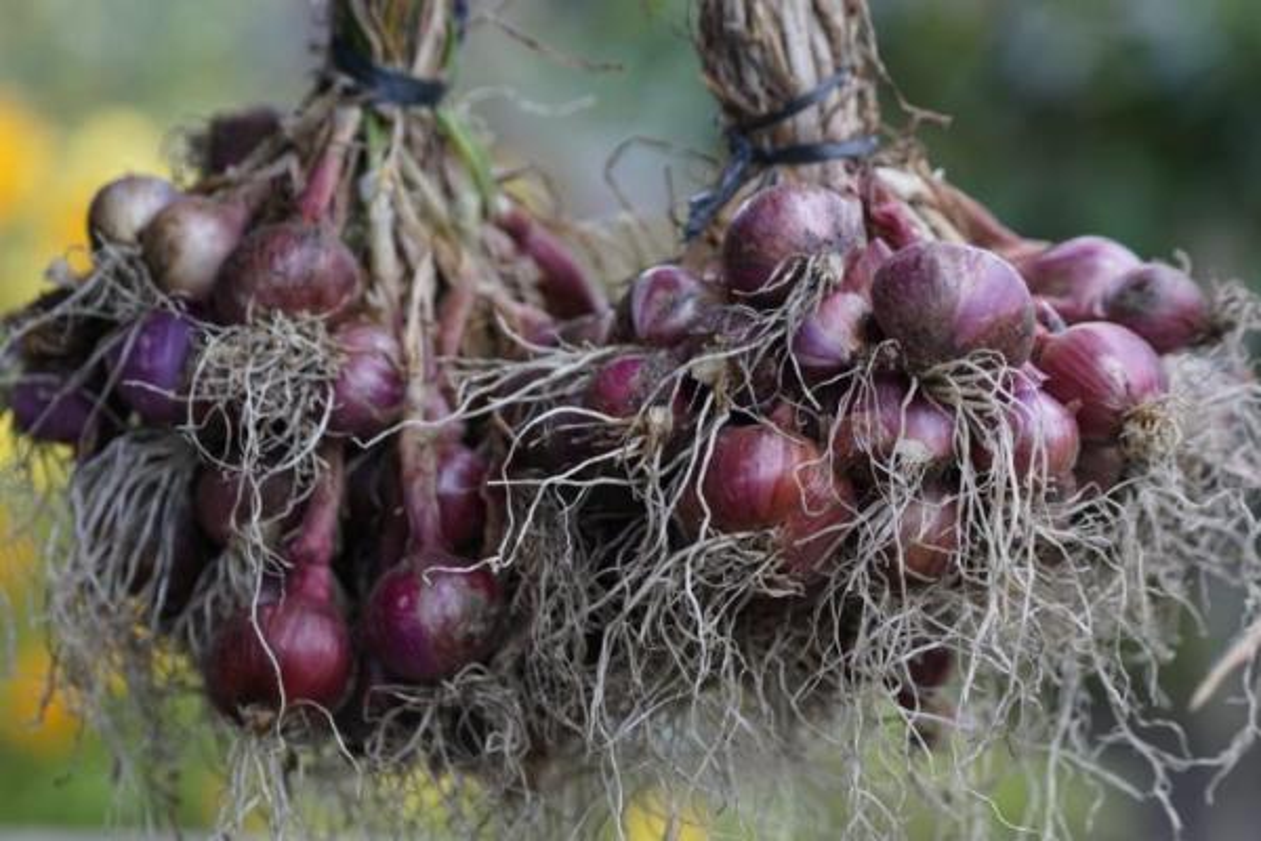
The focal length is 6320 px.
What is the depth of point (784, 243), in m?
1.265
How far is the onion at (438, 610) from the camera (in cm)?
128.6
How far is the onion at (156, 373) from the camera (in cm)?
131.1
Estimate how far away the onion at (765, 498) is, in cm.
124.9
